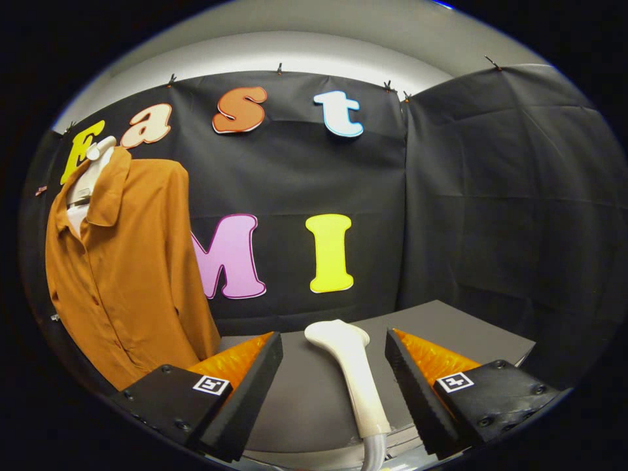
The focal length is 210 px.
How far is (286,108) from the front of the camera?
71.3 cm

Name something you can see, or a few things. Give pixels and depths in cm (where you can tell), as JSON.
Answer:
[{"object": "orange-brown shirt", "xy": [130, 275]}, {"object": "white mannequin form", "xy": [87, 173]}, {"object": "grey bench", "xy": [473, 334], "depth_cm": 26.1}]

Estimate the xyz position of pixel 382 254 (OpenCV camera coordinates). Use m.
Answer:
(0.288, 0.090, 0.870)

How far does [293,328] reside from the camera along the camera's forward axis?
29.63 inches

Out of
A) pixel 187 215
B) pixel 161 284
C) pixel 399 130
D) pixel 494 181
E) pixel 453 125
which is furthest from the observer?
pixel 399 130

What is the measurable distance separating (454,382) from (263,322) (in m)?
0.763

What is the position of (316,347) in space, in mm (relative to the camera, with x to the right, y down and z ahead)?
(1, 214, 314)

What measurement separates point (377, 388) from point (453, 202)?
2.666 feet

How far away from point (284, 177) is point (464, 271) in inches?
31.19

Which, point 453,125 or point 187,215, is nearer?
point 187,215

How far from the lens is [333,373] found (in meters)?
0.247

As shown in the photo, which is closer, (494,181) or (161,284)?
(161,284)

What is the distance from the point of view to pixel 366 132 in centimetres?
82.8

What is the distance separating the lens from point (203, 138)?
2.068ft

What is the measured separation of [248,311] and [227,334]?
0.470ft

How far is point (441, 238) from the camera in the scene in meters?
0.773

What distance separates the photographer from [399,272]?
0.909m

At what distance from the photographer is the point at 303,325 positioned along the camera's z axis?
2.511 ft
